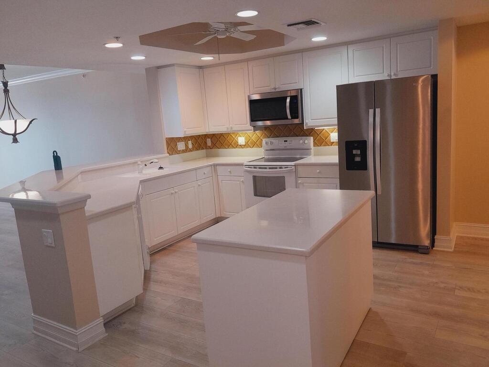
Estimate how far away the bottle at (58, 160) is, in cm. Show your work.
Endpoints: (55, 150), (58, 170)
Real size ~ 23.8 cm
Size in pixels = sqrt((58 - 55)**2 + (170 - 150)**2) = 20 px
Focal length ~ 380 px
Depth = focal length * real size / size in pixels = 380 * 23.8 / 20 = 452.2 cm
